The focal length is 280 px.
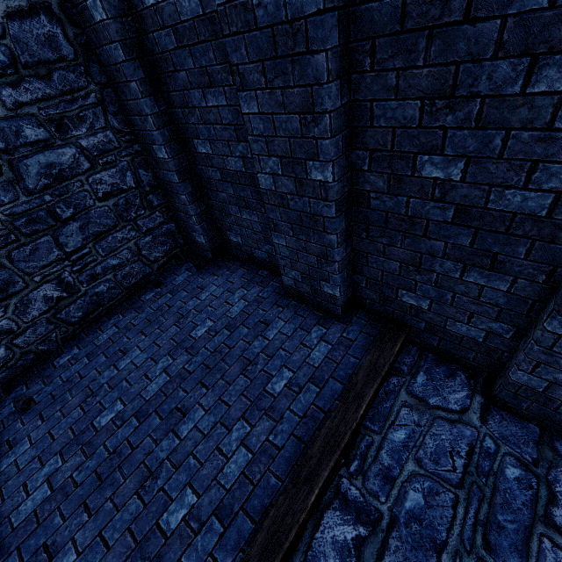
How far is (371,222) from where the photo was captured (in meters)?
2.90

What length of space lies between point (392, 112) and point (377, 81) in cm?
25

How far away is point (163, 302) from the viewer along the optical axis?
475cm

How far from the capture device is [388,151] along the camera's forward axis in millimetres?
2350

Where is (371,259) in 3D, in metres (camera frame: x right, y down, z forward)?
(1.04, -0.25, 3.20)

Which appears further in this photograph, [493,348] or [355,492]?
[493,348]

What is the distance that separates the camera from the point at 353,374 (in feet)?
10.6

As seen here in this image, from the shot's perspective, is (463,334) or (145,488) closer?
(145,488)

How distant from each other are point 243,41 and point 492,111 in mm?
1885

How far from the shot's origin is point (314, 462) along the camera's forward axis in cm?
261

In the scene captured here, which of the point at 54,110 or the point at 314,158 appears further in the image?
the point at 54,110

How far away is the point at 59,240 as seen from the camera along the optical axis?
393cm

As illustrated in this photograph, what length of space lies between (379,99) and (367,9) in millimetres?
537

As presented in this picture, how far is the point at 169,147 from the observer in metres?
4.00

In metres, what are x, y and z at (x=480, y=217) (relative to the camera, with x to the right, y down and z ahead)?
(1.58, -0.50, 2.22)

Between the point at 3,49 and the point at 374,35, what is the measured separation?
3856 mm

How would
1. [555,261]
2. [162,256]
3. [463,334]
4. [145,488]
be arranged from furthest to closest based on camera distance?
[162,256], [463,334], [145,488], [555,261]

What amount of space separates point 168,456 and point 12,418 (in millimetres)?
2374

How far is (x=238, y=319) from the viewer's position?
417 centimetres

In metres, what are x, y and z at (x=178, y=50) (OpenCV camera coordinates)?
(-1.12, -2.53, 3.08)

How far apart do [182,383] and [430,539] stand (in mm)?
2909

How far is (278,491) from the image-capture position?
100 inches

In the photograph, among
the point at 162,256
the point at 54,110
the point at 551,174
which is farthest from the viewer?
the point at 162,256
